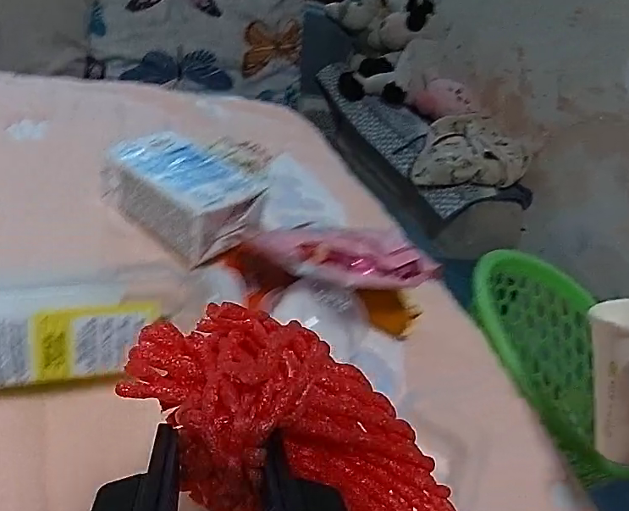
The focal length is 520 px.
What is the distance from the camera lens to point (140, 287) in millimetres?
228

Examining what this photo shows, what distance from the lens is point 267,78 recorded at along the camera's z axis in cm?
128.7

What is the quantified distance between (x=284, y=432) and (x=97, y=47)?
115.7cm

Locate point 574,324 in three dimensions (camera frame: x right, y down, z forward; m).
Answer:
(0.313, 0.072, 0.562)

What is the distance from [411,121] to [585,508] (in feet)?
3.738

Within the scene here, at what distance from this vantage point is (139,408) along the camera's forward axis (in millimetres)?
235

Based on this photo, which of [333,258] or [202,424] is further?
[333,258]

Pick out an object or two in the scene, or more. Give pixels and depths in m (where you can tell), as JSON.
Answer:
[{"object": "red foam fruit net", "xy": [266, 404]}, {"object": "cup", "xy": [625, 382], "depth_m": 0.240}, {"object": "pink wrapper", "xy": [350, 256], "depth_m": 0.303}, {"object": "blue-white carton", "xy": [185, 192], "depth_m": 0.320}, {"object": "yellow label", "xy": [37, 341], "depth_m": 0.196}]

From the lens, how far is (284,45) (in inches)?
50.78

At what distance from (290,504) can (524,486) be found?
27.3 centimetres

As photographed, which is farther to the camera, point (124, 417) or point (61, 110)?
point (61, 110)

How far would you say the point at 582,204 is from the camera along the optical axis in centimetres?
110.4

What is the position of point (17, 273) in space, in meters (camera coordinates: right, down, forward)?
(-0.175, 0.008, 0.274)

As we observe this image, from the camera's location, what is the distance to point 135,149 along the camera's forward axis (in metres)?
0.356

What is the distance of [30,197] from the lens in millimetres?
336

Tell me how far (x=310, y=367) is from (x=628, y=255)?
1.123m

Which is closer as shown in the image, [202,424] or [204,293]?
[202,424]

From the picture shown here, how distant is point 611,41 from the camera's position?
0.998 meters
